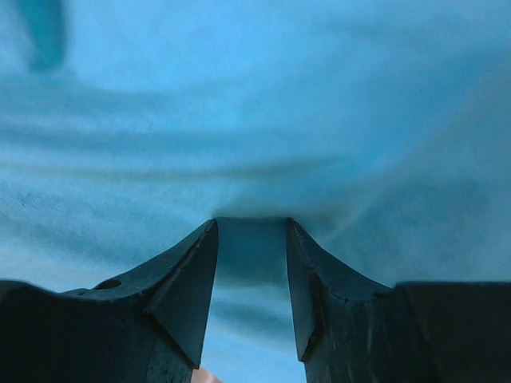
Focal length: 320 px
The cloth at column 352, row 119 is positioned to the gripper's right.
The range from the camera to the cloth at column 352, row 119 is 0.129m.
